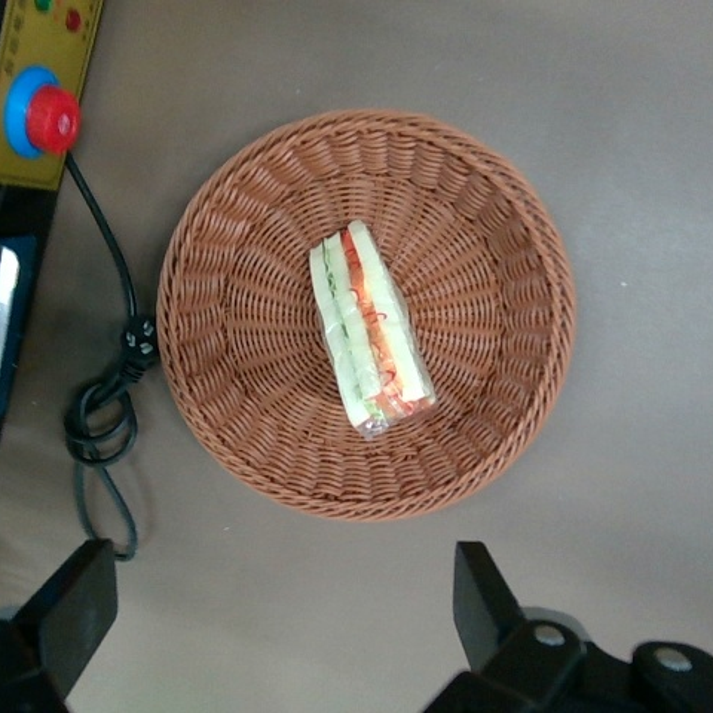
**To get my fingers lined up with the basket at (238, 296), which way and how far do I move sideways in millimeters?**
left by 59 millimetres

**To get my fingers lined up with the sandwich, which way and how far do I move sideways in millimeters?**
right by 35 millimetres

**What's the remaining forward stroke to the sandwich in millimeters?**
roughly 208 millimetres

**Forward distance along the gripper's axis, fingertips to the basket in millimeters?**
roughly 297 millimetres

